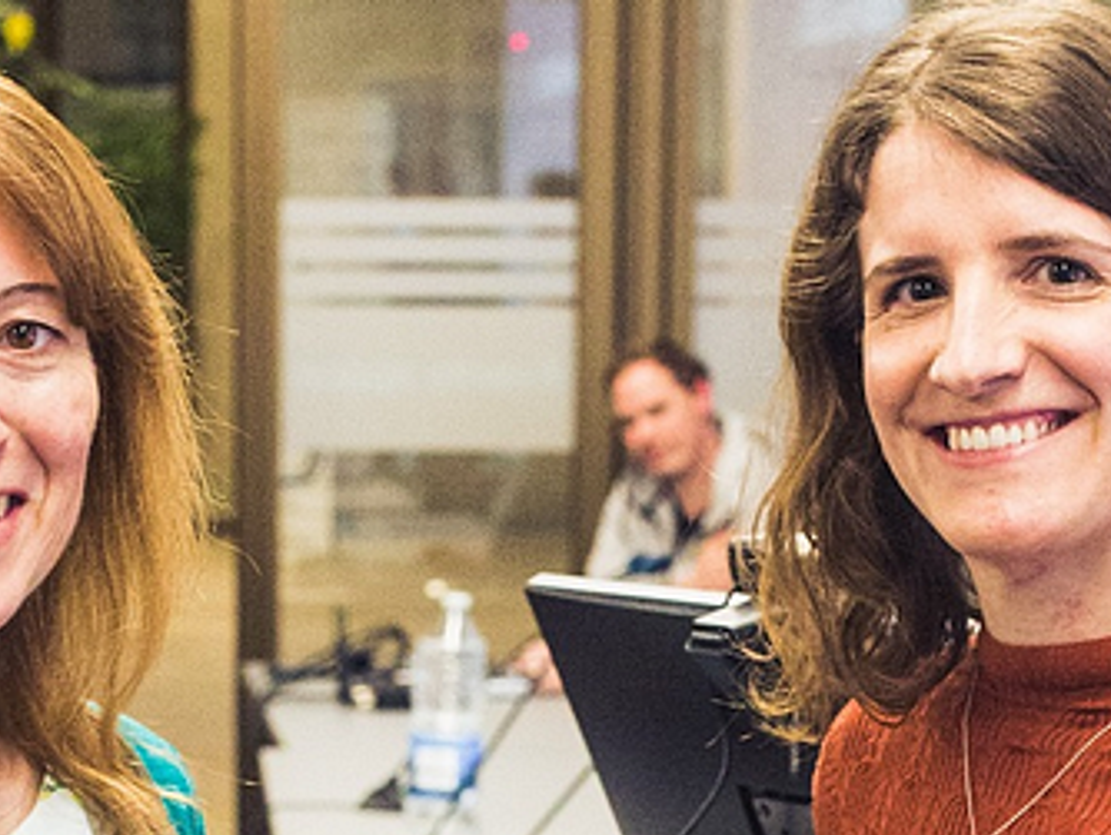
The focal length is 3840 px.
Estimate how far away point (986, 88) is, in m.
1.674
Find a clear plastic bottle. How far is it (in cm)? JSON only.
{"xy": [447, 710], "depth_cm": 386.3}
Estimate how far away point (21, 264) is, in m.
1.744
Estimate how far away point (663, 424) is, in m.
5.135
